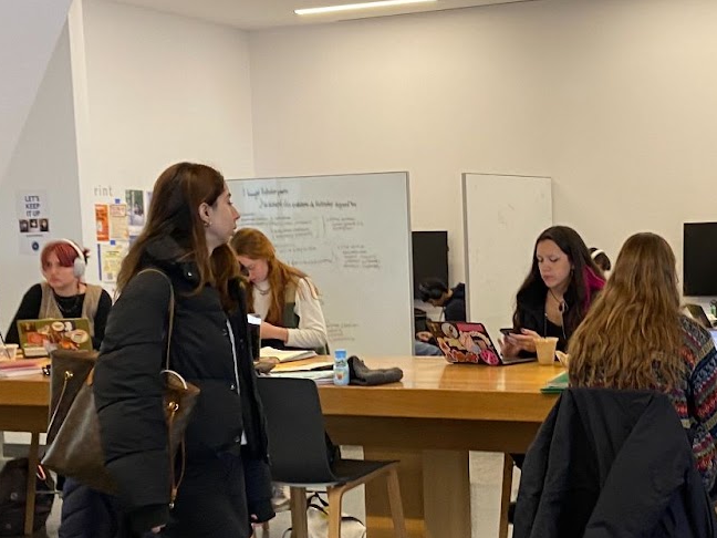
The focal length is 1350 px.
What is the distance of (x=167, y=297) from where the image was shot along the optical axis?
3.00 m

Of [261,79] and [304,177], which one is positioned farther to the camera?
[261,79]

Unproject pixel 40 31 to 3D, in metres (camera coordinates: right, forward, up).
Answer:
(-1.30, 5.82, 0.97)

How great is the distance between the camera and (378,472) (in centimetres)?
437

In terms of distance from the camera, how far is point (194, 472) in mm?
3049

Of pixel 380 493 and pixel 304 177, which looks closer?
pixel 380 493

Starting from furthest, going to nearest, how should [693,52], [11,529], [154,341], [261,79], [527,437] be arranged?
[261,79] → [693,52] → [11,529] → [527,437] → [154,341]

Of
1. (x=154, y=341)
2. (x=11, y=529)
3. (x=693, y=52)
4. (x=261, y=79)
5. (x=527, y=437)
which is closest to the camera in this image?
(x=154, y=341)

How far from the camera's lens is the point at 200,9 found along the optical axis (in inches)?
425

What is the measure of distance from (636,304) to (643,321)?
5cm

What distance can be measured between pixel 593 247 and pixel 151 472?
8.12 m

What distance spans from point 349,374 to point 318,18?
716cm

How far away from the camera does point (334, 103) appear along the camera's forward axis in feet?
38.0

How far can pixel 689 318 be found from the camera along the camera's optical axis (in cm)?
372

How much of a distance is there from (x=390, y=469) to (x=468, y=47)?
23.0 ft

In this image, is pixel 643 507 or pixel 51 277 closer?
pixel 643 507

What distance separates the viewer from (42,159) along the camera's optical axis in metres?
8.73

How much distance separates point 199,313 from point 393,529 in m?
1.76

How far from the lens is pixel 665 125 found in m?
10.2

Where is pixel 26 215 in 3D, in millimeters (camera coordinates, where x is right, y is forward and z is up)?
(-2101, 8883, 330)

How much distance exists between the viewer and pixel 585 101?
1049 centimetres

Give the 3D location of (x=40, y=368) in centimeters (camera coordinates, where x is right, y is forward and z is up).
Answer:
(-128, 559, -41)

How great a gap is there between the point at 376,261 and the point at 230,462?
4404mm
